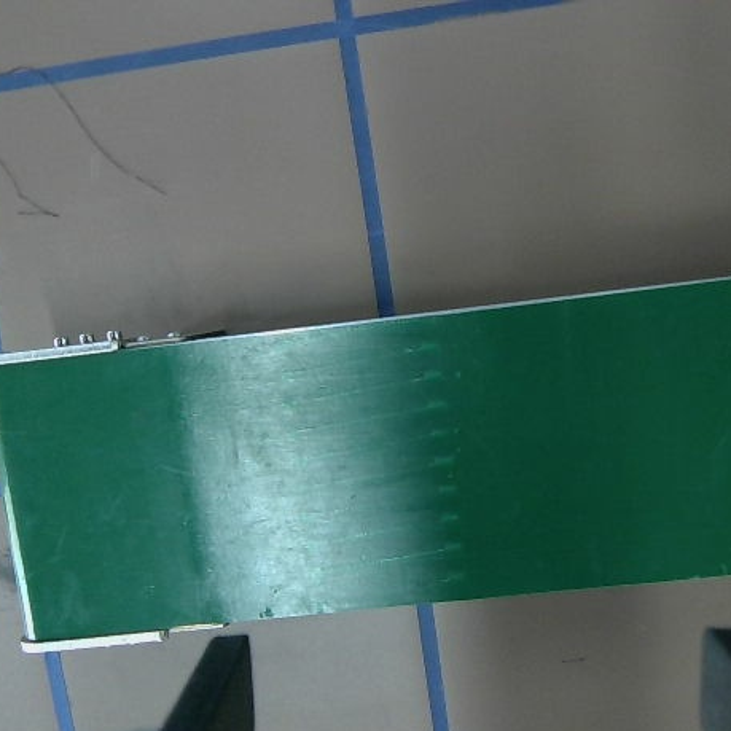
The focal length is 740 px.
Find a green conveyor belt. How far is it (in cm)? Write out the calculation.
Pixel: (712, 429)
Edge pixels: (450, 314), (483, 596)
Apparent span = √((483 − 450)² + (596 − 314)²) = 284 px
Physical span ≈ 15.0 cm
Distance = focal length × physical span ÷ apparent span = 740 × 15.0 ÷ 284 = 39.1 cm
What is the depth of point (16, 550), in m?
0.39
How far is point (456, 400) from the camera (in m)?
0.38
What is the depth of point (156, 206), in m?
0.44
